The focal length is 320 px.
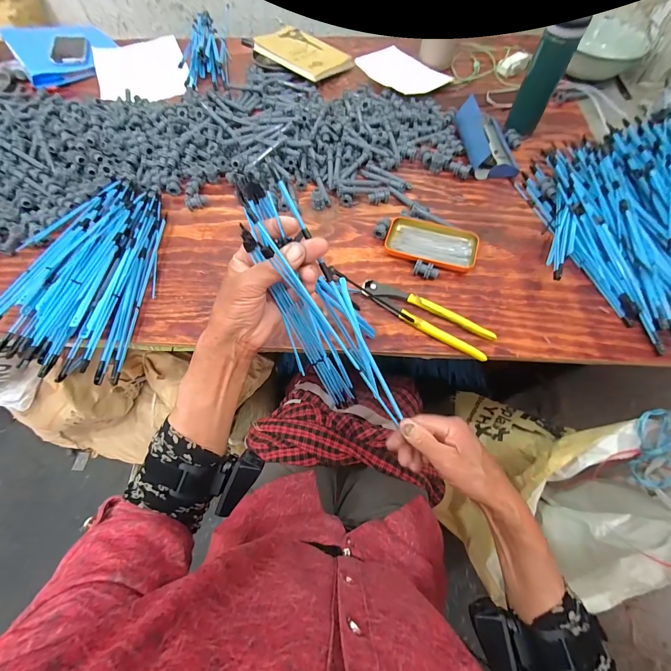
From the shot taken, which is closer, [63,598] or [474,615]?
[63,598]

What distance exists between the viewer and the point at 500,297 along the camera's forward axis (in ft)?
1.63

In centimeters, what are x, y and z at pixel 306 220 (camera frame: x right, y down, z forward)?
(-5.3, -21.0, 58.1)

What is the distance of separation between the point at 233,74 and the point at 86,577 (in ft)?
3.62

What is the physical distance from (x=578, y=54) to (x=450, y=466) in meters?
1.12

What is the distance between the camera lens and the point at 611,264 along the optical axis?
1.621 feet

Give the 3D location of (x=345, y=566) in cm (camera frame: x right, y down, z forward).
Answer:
(1.0, 24.2, 33.2)

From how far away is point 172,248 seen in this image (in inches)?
22.05

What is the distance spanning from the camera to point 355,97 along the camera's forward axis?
713mm

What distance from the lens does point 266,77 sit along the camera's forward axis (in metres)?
0.80

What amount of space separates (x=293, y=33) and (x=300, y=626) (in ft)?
3.86

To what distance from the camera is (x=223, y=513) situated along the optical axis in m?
0.35

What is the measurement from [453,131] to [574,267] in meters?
0.38

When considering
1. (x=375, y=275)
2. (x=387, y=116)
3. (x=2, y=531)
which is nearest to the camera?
(x=375, y=275)

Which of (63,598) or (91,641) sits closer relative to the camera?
(91,641)

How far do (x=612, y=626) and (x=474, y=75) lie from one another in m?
1.48

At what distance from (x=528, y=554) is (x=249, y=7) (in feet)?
7.87

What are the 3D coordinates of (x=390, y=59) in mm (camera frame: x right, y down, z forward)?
(136, -676, 777)

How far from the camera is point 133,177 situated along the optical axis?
24.32 inches

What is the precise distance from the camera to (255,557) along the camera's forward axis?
11.74 inches

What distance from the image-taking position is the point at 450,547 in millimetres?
1032

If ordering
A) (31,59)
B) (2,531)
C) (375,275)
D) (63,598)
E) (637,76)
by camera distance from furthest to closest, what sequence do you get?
(2,531) → (31,59) → (637,76) → (375,275) → (63,598)

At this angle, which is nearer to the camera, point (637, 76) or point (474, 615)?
point (474, 615)
